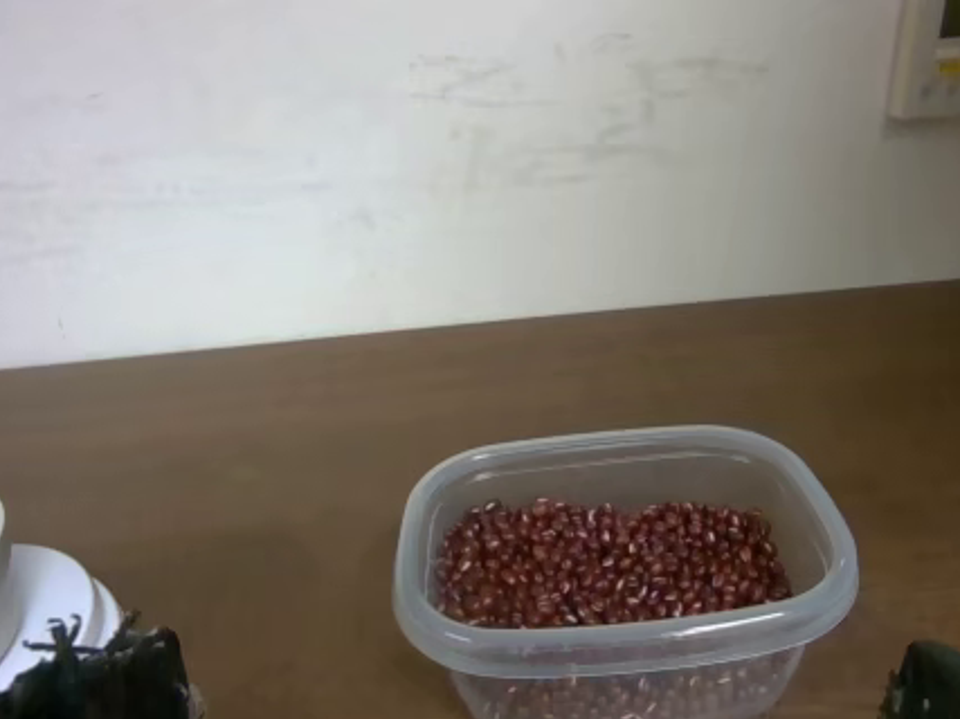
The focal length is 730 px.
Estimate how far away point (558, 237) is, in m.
0.60
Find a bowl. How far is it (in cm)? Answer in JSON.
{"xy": [576, 684], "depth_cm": 24.2}
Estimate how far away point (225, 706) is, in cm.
29.8
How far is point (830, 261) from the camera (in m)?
0.63
